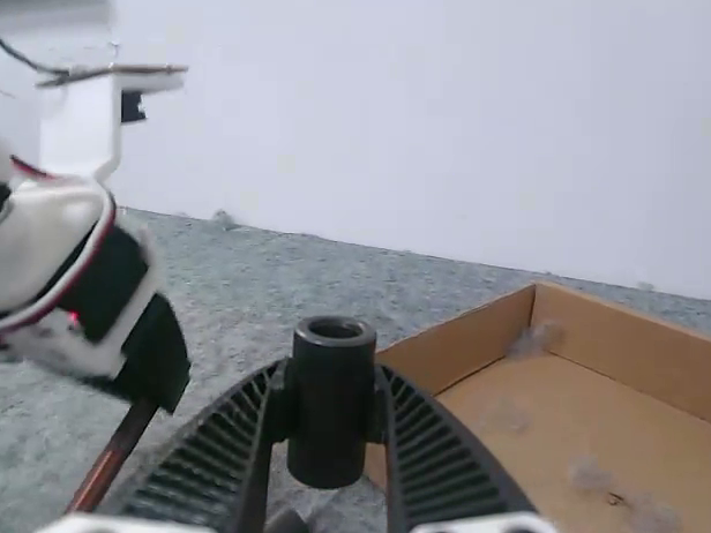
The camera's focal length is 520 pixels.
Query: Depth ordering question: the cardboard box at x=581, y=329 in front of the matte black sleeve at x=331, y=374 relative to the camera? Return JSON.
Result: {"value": false}
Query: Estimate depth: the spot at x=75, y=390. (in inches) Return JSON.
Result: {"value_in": 11.0}
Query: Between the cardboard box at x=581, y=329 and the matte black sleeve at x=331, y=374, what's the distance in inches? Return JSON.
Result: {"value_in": 8.5}
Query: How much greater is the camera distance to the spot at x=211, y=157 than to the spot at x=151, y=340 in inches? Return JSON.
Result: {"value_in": 14.3}
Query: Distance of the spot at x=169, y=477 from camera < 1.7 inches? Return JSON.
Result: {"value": false}
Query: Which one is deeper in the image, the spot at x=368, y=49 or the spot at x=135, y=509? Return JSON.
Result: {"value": "spot at x=368, y=49"}
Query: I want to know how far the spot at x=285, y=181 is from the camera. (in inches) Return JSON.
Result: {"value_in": 20.2}
